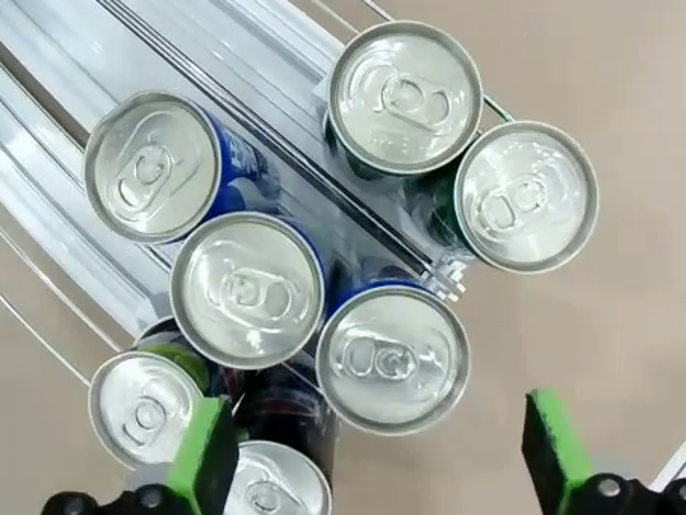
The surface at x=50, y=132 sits 31.0 cm from the camera.
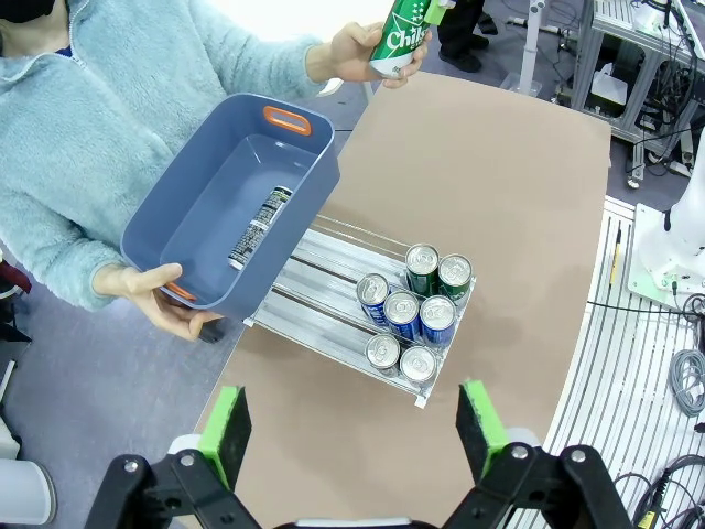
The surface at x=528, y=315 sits 66.6 cm from the camera.
